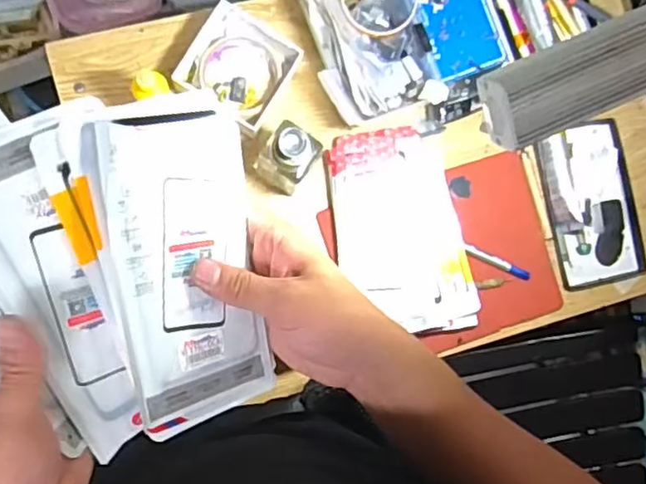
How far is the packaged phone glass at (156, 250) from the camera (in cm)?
38.3
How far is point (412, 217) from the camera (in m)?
0.690
